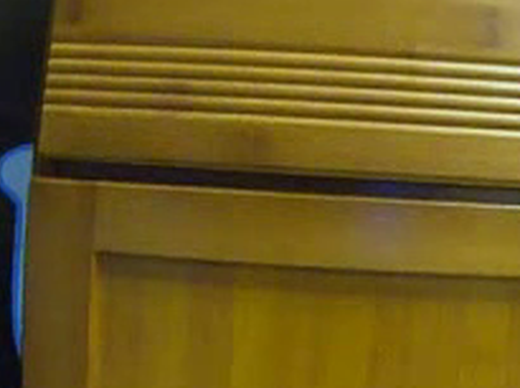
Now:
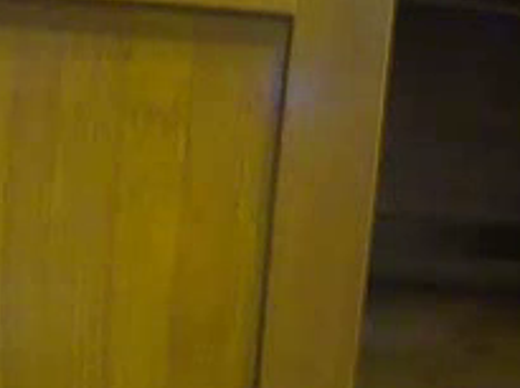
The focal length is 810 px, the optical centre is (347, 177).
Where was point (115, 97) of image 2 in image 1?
[456, 346]
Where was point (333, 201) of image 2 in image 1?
out of view
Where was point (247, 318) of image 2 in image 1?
out of view
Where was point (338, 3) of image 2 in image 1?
out of view
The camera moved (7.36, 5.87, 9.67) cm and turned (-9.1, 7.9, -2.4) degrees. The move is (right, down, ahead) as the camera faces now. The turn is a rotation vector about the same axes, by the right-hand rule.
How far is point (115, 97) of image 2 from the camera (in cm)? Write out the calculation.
In image 1: (456, 346)
Lens distortion: too large to triangulate
Estimated depth ≈ 25.9 cm
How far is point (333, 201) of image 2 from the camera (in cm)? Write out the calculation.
In image 1: out of view, so can't triangulate
Estimated depth ≈ 27.3 cm
